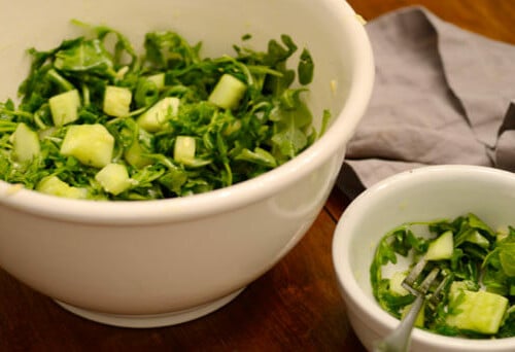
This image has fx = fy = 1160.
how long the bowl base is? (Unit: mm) Approx. 102 millimetres.
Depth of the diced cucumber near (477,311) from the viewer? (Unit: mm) Approx. 602 millimetres.
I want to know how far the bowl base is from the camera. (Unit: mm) Approx. 633 millimetres.
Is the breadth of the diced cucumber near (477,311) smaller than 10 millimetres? No.
